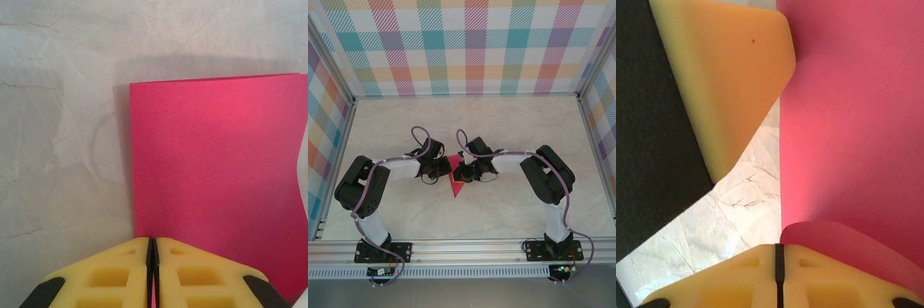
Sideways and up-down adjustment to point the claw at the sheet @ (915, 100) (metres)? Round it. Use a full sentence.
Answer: The planar move that aligns the end effector with the sheet @ (915, 100) is 0.03m to the right and 0.05m up.
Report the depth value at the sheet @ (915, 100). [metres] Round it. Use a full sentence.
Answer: The distance from the camera to the sheet @ (915, 100) is 0.07m.
